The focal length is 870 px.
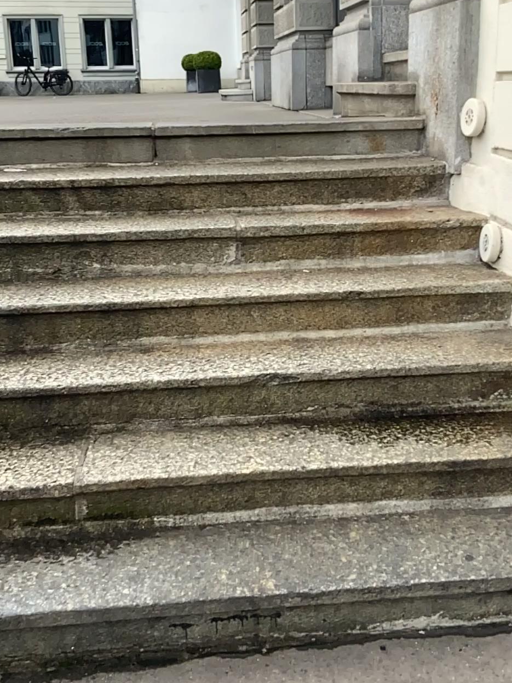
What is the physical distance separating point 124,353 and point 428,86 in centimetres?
200

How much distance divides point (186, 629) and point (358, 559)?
1.57ft

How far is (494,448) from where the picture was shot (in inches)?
101

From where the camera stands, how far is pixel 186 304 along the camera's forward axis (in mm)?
3097

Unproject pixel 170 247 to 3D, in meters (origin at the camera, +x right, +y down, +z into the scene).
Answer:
(-0.33, -0.36, 3.30)

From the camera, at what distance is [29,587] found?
226 centimetres

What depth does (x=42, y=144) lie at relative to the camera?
371 centimetres

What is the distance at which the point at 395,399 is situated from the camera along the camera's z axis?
279cm

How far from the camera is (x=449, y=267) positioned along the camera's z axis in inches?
126

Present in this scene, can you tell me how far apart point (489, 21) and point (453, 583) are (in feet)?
6.85

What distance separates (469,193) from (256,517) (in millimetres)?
1811

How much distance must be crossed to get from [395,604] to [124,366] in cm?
113

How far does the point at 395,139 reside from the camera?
159 inches

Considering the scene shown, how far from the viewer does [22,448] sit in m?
2.65

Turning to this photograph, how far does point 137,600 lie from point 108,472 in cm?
47

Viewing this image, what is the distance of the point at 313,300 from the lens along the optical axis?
10.4 feet

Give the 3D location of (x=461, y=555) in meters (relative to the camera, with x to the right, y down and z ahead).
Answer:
(0.55, 0.57, 2.34)

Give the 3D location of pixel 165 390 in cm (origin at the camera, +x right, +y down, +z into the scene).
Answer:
(-29, 16, 280)
